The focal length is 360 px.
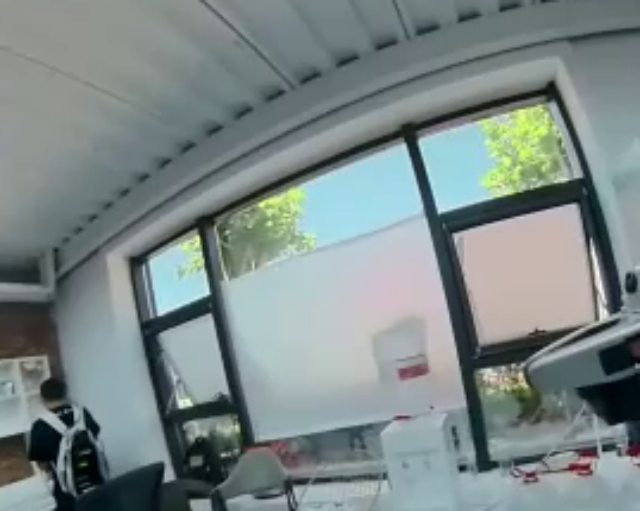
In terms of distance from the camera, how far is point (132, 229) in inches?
135.96

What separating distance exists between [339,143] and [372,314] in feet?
4.358

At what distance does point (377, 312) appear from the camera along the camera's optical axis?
8.724 ft

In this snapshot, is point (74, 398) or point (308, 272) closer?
point (308, 272)

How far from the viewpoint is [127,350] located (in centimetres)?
339.4

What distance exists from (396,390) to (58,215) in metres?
3.513

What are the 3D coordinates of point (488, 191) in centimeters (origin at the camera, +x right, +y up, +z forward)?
(116.7, 50.2, 247.6)

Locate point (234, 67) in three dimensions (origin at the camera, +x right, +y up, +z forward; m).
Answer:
(-0.552, 1.235, 2.379)

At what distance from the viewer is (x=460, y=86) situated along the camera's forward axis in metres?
2.362

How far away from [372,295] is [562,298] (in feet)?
4.483

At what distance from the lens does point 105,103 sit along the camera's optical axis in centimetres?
231.0

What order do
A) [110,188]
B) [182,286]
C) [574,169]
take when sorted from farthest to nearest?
[182,286]
[110,188]
[574,169]

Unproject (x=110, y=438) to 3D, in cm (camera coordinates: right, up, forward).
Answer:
(-232.6, -179.9, 326.7)

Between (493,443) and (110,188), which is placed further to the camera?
(110,188)

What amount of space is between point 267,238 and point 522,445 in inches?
102.62

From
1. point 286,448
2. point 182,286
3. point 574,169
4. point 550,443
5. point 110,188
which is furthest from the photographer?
point 182,286

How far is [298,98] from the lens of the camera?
2.671 metres

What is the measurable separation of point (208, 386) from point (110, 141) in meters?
2.281

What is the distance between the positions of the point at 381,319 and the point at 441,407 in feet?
2.609

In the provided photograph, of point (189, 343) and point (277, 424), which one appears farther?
point (189, 343)

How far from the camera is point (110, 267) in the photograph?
3.614m

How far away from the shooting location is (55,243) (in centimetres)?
373.8

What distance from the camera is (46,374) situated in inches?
132.28
